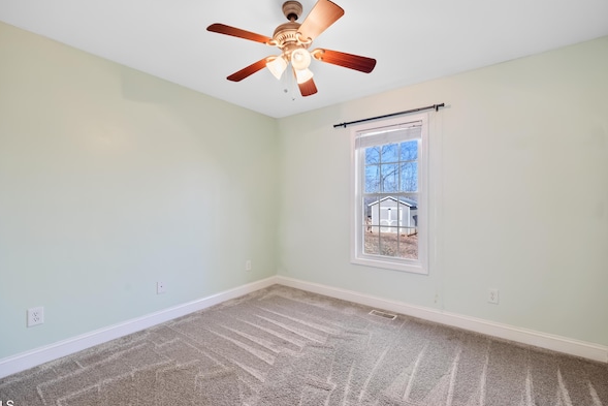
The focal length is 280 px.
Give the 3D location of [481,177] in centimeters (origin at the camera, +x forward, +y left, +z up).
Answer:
(249, -162, 23)

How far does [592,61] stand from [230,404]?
3.46m

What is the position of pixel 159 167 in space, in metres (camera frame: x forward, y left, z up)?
(2.79, 1.42, 0.35)

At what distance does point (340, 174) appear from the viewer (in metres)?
3.43

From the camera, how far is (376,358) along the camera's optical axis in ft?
6.89

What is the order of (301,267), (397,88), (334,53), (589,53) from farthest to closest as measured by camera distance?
(301,267) → (397,88) → (589,53) → (334,53)

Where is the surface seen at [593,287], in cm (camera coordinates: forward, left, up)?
(204, -218, -64)

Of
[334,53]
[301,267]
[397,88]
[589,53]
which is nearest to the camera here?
[334,53]

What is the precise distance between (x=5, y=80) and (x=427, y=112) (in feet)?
11.2

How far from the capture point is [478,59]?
237cm

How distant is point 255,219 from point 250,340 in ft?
5.53

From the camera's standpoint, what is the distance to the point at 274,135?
4031mm

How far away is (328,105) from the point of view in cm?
351

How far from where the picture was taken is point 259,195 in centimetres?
382

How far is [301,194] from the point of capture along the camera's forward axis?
3.79 metres

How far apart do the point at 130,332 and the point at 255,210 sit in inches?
73.4

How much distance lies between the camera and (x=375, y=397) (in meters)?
1.69

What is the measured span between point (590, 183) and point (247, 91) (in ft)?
10.4

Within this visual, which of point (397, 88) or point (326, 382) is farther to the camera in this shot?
point (397, 88)

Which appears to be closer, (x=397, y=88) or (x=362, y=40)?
(x=362, y=40)

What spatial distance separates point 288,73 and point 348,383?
8.68 feet

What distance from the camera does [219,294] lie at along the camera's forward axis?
3274mm

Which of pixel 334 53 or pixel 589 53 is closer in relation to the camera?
pixel 334 53
